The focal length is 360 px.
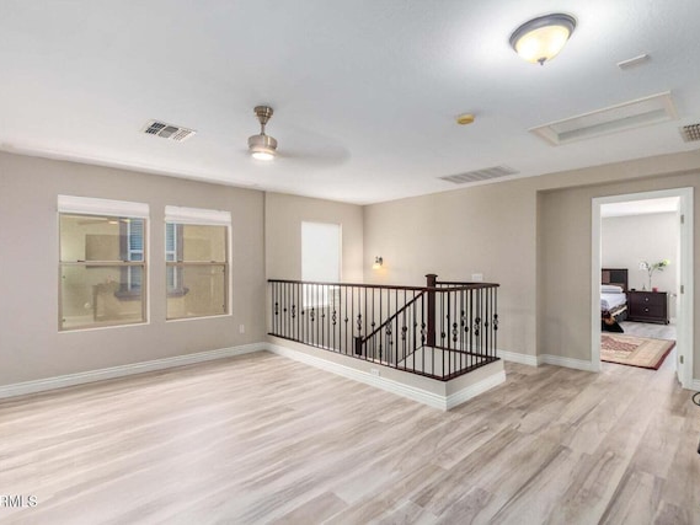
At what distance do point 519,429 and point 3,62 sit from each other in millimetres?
4347

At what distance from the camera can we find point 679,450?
266 centimetres

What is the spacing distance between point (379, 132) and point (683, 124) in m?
2.55

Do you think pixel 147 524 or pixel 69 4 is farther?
pixel 147 524

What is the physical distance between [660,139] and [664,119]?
61cm

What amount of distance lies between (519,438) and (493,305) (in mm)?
2475

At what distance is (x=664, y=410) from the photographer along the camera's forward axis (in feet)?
11.2

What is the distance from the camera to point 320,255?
21.8 feet

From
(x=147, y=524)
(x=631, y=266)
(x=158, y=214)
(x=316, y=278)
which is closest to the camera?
(x=147, y=524)

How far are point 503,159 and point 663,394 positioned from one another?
2.99 m

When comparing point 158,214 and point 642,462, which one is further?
point 158,214

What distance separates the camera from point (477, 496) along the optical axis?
7.06ft

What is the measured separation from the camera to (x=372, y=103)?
2.59m

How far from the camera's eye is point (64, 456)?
99.6 inches

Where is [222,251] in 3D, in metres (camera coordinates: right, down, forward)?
(-1.91, -0.17, 5.29)

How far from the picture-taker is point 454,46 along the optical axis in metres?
1.90

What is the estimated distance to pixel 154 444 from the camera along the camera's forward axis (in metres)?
2.71

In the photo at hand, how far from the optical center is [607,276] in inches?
364

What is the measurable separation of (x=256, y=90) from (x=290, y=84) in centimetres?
26

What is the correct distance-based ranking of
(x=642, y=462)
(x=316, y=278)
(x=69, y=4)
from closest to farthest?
(x=69, y=4) → (x=642, y=462) → (x=316, y=278)

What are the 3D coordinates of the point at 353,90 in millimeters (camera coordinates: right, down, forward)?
(22, -1153, 2387)

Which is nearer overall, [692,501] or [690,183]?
[692,501]

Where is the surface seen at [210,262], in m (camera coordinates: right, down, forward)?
(-2.04, 0.00, 5.18)
